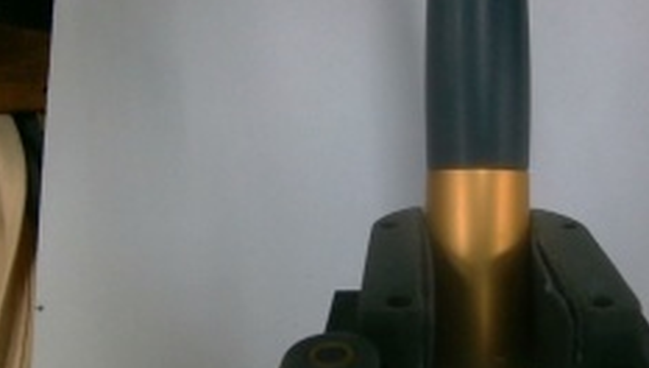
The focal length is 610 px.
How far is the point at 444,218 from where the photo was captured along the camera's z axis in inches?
3.22

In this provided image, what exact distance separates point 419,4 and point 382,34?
1.6cm

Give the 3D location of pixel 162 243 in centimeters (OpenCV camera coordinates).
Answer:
(-5.1, 2.0, 20.4)

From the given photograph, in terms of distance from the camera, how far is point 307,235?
191mm

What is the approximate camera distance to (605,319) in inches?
2.44

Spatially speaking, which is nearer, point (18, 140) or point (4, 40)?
point (18, 140)

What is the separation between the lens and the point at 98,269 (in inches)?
8.18

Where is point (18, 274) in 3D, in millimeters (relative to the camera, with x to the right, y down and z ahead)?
(-136, 42, 293)

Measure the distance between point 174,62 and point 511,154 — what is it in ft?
0.56

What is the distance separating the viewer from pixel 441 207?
0.271 feet

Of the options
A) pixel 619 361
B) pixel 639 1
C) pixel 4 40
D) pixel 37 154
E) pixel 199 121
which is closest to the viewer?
pixel 619 361

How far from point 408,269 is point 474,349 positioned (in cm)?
1.6

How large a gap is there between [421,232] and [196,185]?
0.442 ft

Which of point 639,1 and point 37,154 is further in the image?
point 37,154

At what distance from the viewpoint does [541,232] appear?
83mm

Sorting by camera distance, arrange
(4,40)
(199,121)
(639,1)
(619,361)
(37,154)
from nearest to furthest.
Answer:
1. (619,361)
2. (639,1)
3. (199,121)
4. (37,154)
5. (4,40)

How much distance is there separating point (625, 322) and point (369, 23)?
0.540 ft

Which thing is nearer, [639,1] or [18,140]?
[639,1]

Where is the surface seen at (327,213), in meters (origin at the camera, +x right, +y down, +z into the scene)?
(0.002, 0.009, 0.192)

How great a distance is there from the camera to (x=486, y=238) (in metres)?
0.08

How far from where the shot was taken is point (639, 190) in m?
0.17

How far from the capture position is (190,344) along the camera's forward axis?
0.19 metres

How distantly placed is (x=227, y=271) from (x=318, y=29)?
0.09 metres
